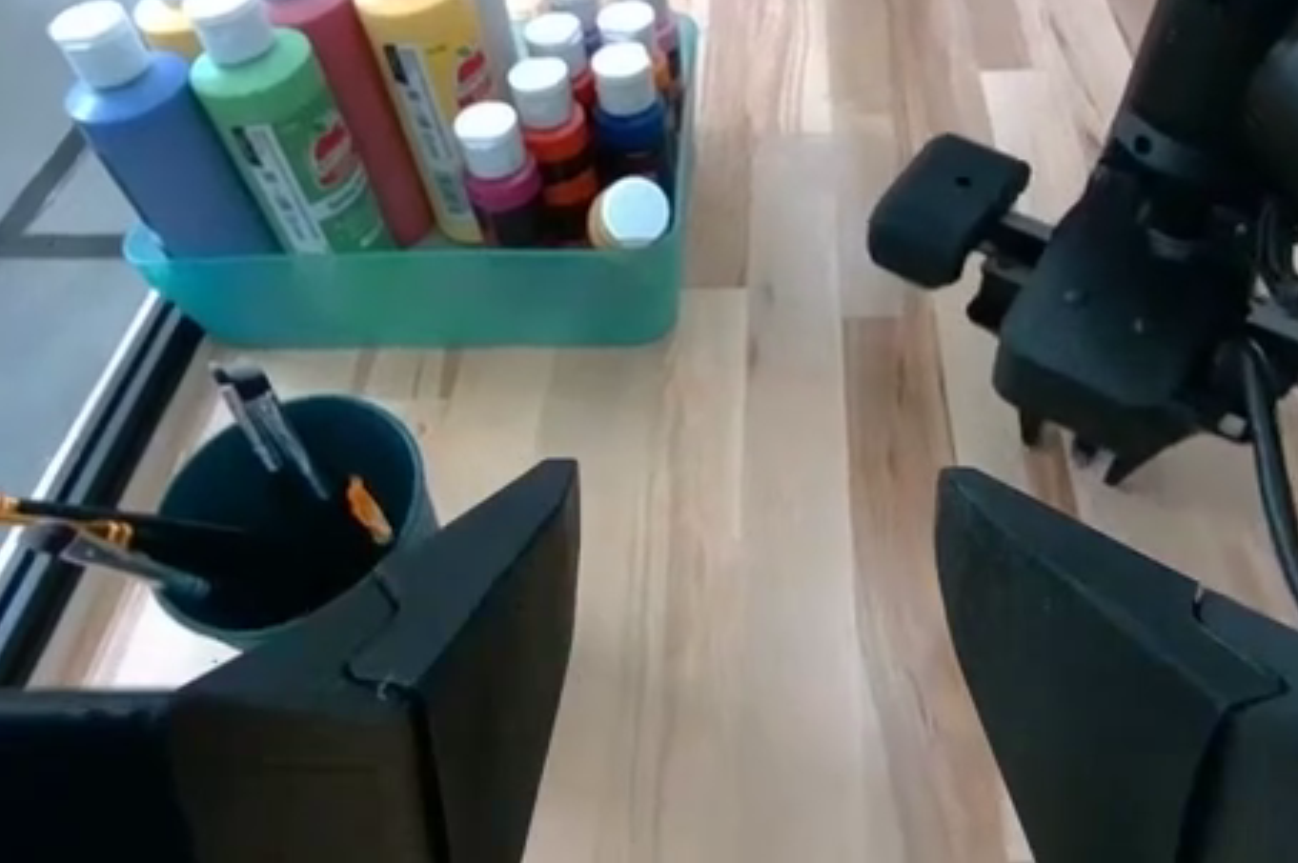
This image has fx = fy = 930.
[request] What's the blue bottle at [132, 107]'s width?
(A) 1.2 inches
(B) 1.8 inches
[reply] B
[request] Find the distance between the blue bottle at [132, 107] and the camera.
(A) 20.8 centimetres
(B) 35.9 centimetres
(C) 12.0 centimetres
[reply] B
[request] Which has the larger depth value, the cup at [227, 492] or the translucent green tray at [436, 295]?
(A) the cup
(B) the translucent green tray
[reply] B
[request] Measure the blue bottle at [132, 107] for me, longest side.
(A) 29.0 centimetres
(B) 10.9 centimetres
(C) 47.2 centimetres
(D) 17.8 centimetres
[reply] B
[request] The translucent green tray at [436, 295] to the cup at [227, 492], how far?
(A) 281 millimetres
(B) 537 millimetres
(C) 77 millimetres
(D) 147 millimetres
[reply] D
